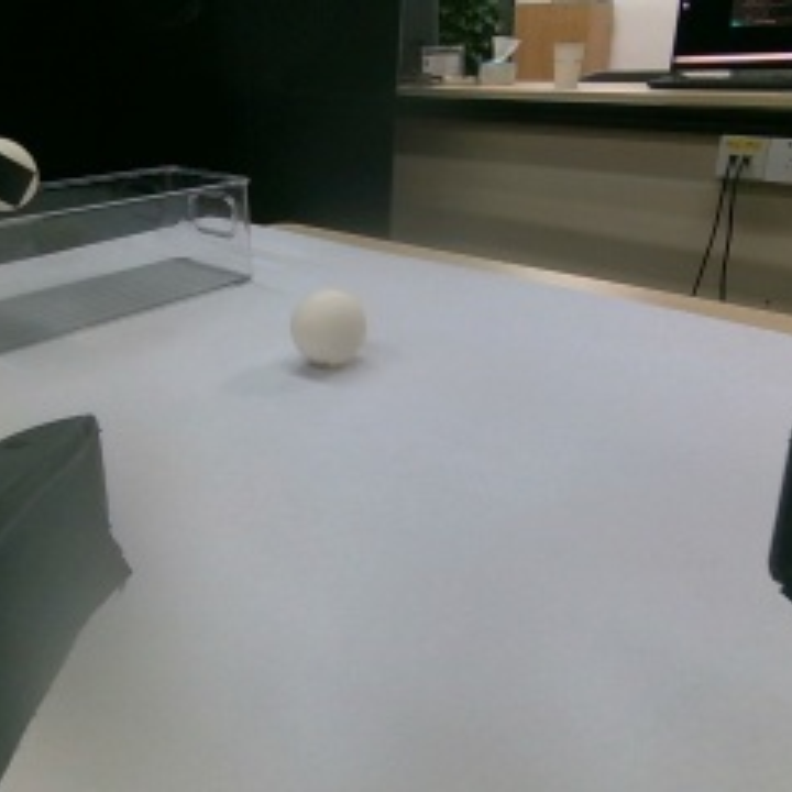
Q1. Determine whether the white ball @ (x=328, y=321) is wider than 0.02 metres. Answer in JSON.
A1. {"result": true}

